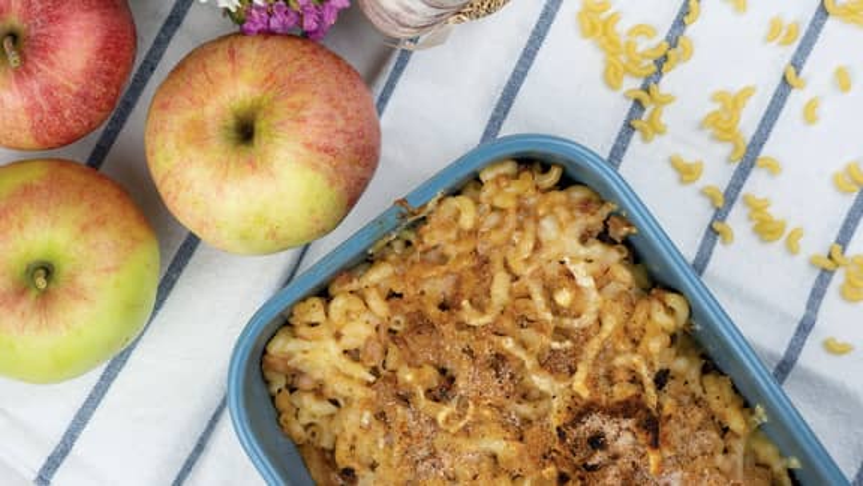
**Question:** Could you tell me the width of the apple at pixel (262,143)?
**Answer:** 78 millimetres, roughly.

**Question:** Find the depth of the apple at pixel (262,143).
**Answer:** The apple at pixel (262,143) sits about 584 millimetres away.

